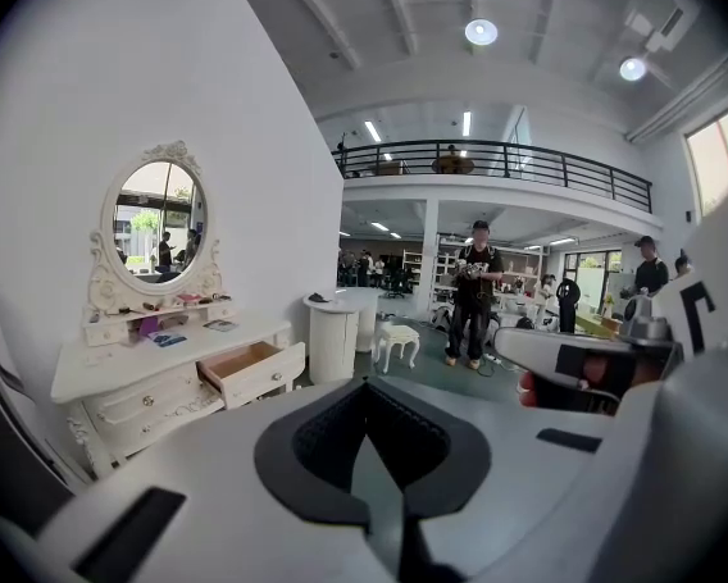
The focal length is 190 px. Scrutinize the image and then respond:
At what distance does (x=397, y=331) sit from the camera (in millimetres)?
1922

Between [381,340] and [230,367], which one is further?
[381,340]

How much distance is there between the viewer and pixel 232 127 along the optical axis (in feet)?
2.456

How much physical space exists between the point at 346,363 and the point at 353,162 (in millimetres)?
4416

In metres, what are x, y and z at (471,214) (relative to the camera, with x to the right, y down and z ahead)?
(2.381, -1.701, 3.801)

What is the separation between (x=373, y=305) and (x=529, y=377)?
2024 mm

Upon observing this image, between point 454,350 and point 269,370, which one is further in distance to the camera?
point 454,350

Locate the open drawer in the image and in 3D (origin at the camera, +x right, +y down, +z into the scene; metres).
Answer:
(253, 368), at (-0.377, 0.265, 0.584)

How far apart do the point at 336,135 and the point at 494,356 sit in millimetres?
6409

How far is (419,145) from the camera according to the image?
3.432 metres

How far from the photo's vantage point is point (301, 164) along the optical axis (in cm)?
137.0

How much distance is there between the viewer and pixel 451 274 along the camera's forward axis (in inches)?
134.97

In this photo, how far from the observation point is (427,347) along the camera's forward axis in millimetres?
2548

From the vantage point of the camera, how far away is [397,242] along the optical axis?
227.98 inches

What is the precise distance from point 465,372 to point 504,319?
163.6 centimetres

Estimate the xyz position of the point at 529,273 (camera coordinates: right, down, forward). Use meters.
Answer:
(2.992, -0.305, 2.857)

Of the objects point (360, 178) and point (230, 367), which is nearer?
point (230, 367)

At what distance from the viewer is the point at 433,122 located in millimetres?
3850
